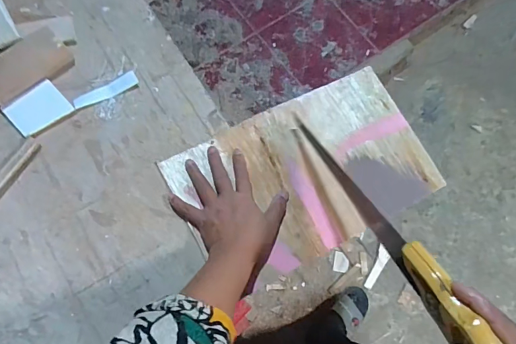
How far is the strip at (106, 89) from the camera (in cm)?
55.7
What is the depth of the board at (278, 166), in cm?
55.4
